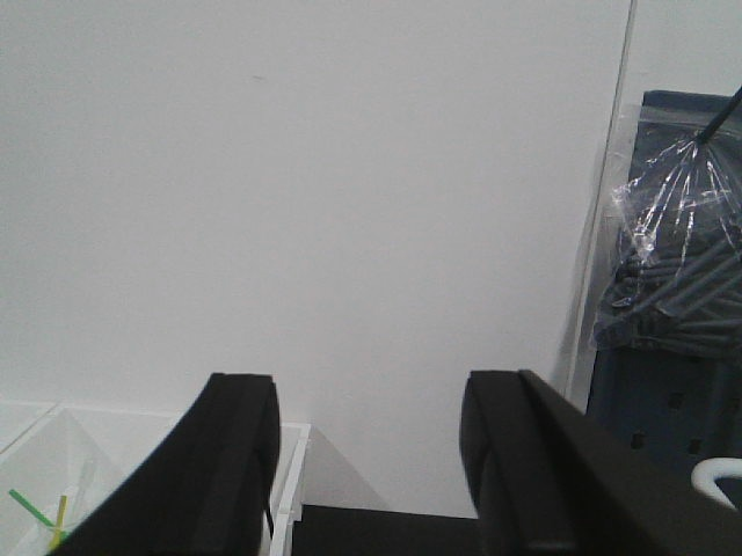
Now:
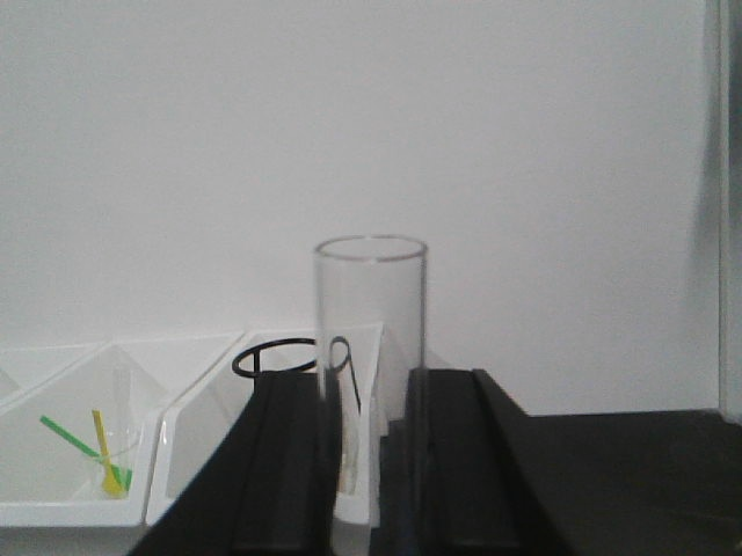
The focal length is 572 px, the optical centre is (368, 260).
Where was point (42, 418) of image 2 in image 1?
[11, 492]
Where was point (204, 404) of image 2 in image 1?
hidden
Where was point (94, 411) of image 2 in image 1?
[63, 496]
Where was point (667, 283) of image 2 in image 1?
hidden
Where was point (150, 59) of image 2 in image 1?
[146, 182]
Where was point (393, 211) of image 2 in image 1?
[328, 339]
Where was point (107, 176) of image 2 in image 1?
[86, 267]
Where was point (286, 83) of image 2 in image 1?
[261, 226]
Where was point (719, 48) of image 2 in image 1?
[585, 271]
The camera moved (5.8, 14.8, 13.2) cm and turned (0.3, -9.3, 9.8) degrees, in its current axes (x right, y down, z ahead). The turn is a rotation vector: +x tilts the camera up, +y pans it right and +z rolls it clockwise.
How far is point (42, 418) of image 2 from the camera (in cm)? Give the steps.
Same point in image 1: (11, 492)
Lens distortion: small
Without the rotation = (11, 492) rotated by (-0.3, 9.3, -9.8) degrees = (168, 523)
Disparity in x = 168 - 42 = 126 px
Pixels from centre = 168 - 368 = -200 px
Depth = (focal length · move right - pixels from centre · move ahead) / disparity = (572 · 5.8 - (-200) · 13.2) / 126 = (3317.6 - (-2640)) / 126 = 5957.6 / 126 = 47.3 cm
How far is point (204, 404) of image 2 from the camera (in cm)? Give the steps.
Same point in image 1: hidden, so can't triangulate
Depth ≈ 48.0 cm
